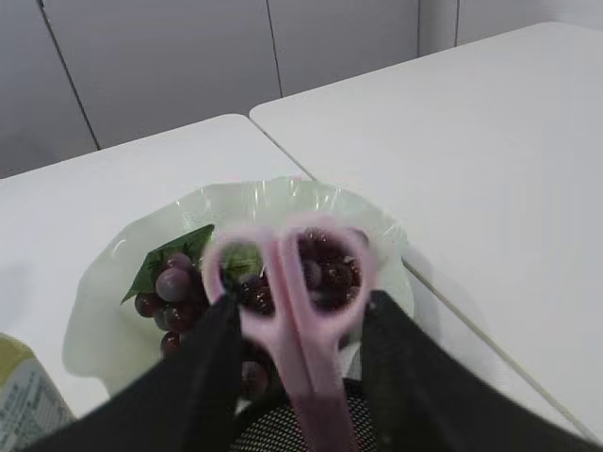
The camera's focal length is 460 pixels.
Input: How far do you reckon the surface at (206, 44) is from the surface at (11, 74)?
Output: 14.4 in
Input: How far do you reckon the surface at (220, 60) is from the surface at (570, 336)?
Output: 34.8 in
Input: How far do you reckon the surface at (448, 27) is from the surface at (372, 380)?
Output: 47.9 in
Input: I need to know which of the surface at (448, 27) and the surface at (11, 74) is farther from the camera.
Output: The surface at (448, 27)
